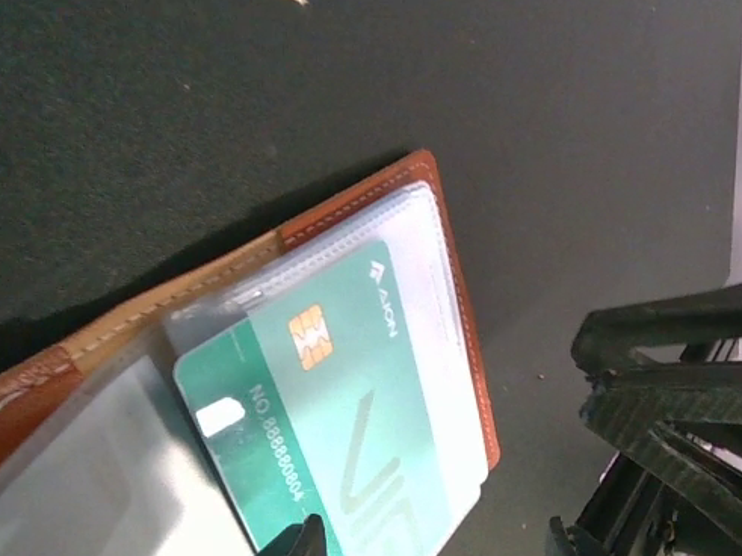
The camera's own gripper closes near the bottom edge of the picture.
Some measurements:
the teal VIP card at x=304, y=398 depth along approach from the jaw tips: 3 centimetres
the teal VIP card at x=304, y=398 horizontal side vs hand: left
